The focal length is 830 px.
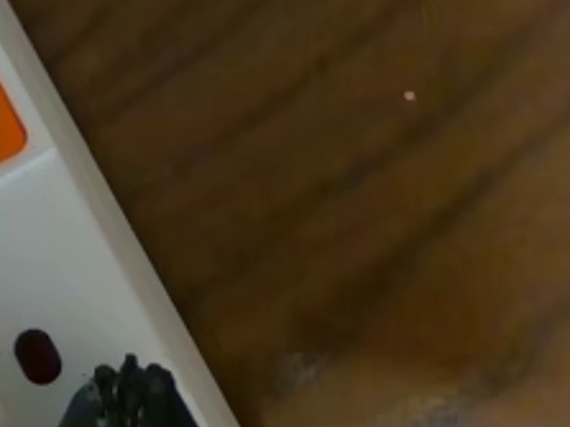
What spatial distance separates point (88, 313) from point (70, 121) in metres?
0.031

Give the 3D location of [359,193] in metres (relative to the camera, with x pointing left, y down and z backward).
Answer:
(-0.009, -0.003, -0.119)

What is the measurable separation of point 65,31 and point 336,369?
0.061m

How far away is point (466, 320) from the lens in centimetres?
12.0

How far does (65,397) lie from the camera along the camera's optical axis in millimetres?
98

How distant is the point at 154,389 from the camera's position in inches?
3.46

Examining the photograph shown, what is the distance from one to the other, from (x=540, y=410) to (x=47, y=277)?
67 millimetres

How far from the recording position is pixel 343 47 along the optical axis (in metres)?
0.118

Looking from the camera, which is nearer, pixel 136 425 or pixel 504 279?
pixel 136 425

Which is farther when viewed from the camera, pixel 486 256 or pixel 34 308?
pixel 486 256

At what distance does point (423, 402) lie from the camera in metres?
0.120

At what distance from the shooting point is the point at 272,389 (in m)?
0.120

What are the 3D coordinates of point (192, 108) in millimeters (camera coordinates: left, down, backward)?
(13, -15, -118)

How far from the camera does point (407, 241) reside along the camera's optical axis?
0.391 ft

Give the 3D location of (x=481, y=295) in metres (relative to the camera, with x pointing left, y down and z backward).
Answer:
(-0.025, 0.010, -0.119)

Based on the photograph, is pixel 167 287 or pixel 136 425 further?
pixel 167 287

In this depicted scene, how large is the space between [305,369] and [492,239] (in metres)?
0.030

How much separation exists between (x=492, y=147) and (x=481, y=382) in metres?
0.031

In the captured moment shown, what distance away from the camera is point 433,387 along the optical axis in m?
0.120

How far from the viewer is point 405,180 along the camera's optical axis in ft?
0.389

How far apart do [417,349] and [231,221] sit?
3.0cm
